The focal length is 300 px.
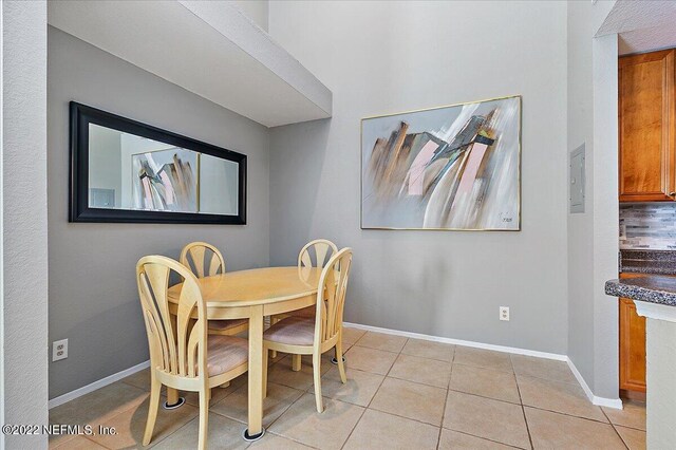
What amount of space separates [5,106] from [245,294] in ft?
3.98

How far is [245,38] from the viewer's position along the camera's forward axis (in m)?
2.07

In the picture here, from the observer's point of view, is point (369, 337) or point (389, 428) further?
point (369, 337)

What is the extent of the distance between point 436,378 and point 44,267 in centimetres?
230

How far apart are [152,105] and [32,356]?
198 cm

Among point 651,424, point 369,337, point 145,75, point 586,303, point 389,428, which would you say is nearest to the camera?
point 651,424

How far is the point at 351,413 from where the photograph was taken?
1.75 metres

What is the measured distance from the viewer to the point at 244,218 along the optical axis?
10.9 feet

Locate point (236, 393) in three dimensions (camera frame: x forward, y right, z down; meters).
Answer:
(1.96, -0.68, 1.12)

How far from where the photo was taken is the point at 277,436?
1.55 meters

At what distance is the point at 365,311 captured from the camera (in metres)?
3.14

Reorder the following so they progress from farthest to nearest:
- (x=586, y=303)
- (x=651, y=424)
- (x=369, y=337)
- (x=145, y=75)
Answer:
(x=369, y=337) → (x=145, y=75) → (x=586, y=303) → (x=651, y=424)

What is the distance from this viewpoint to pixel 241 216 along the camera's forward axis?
3.28 meters

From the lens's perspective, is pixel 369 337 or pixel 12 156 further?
pixel 369 337

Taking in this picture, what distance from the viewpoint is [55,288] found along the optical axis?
71.2 inches

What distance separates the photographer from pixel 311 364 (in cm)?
238

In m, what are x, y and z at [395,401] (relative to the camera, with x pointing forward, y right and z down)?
(1.86, 0.36, 1.11)

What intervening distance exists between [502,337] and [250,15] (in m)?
4.30

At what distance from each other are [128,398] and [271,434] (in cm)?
105

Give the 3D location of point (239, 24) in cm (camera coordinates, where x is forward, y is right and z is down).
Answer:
(202, -67, -136)

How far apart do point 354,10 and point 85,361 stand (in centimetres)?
392

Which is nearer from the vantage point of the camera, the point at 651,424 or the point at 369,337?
the point at 651,424

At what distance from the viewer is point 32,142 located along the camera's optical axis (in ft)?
3.55
